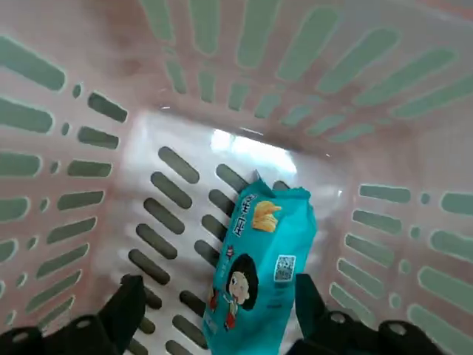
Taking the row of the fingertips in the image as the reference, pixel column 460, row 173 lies above it.
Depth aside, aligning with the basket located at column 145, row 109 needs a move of 5 cm to the left and 10 cm up.
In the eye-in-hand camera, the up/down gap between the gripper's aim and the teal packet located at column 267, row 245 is 2 cm up.
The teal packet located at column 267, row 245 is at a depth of 15 cm.
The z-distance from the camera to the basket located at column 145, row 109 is 19 cm.
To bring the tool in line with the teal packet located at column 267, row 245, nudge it right.
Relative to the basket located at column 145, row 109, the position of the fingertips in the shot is lower.
